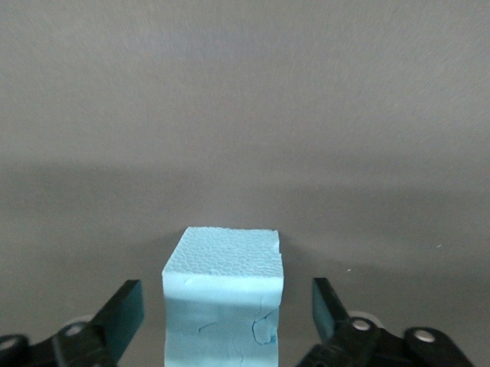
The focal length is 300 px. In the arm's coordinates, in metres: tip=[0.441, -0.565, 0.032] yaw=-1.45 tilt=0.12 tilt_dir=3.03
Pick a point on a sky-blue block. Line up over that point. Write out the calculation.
Sky-blue block: pixel (223, 274)
Where the gripper would land: (228, 298)
Error right in the image ≈ 0.001 m
Error up in the image ≈ 0.027 m
Image right, in the arm's axes = (cos(yaw), sin(yaw)) = (cos(-1.45), sin(-1.45)) = (0.121, -0.993)
Image up, in the arm's axes = (-sin(yaw), cos(yaw)) = (0.993, 0.121)
Move = error right × image right + error up × image up = 0.001 × (0.121, -0.993) + 0.027 × (0.993, 0.121) = (0.027, 0.002) m
Target = tip + move = (0.441, -0.565) + (0.027, 0.002) = (0.468, -0.563) m
Length of the move = √(0.027² + 0.002²) = 0.027 m
Lined up to begin with (within 0.02 m)? 0.027 ≥ 0.02, so no
